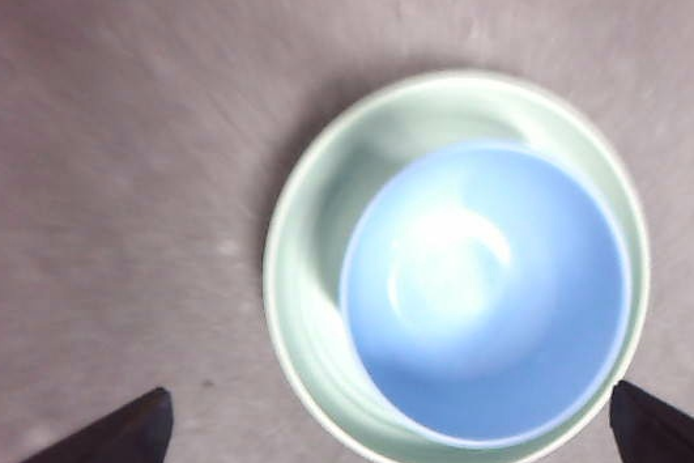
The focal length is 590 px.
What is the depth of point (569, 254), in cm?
30.0
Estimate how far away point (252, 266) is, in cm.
30.3
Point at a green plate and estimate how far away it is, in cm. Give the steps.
Pixel: (426, 113)
Endpoints: (264, 274), (648, 274)
Apparent size = 648 − 264 = 384 px
True size ≈ 20.3 cm
Distance from the camera = focal length × true size ÷ apparent size = 590 × 20.3 ÷ 384 = 31.2 cm
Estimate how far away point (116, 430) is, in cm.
10.3
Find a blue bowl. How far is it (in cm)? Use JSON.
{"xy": [486, 284], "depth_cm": 32.1}
